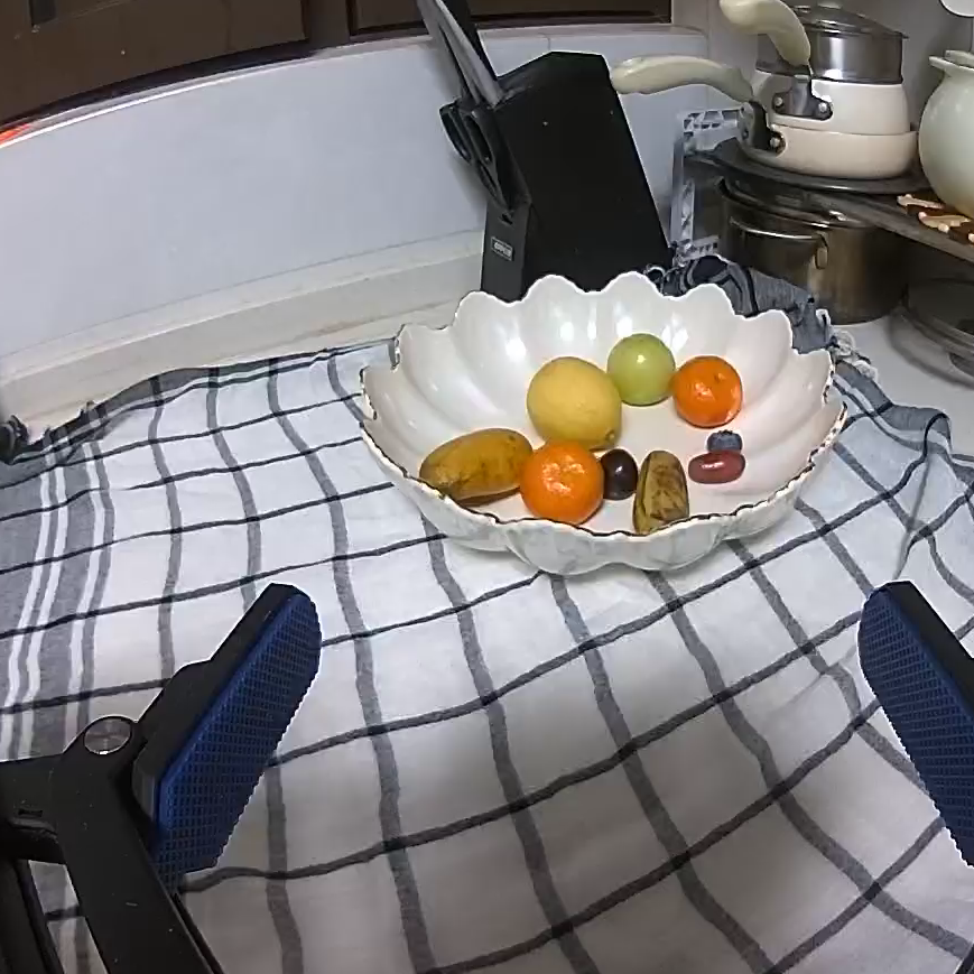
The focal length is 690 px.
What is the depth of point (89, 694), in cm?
26.9
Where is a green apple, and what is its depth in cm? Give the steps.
Position in the image: (641, 367)
Opposite edges: (624, 339), (661, 401)
Apparent size = sqrt((661 - 624)^2 + (401 - 339)^2) = 72 px
Physical size ≈ 5.0 cm
Distance = focal length * physical size / apparent size = 690 * 5.0 / 72 = 47.9 cm
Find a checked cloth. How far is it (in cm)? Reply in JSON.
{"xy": [580, 742], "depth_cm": 27.2}
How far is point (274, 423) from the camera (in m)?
0.491
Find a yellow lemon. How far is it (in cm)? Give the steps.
Position in the image: (574, 400)
Opposite edges: (527, 395), (621, 409)
Apparent size = sqrt((621 - 527)^2 + (409 - 395)^2) = 95 px
Physical size ≈ 5.9 cm
Distance = focal length * physical size / apparent size = 690 * 5.9 / 95 = 42.9 cm
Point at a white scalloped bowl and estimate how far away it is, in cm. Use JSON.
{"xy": [467, 348], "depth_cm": 49.4}
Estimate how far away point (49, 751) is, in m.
0.233
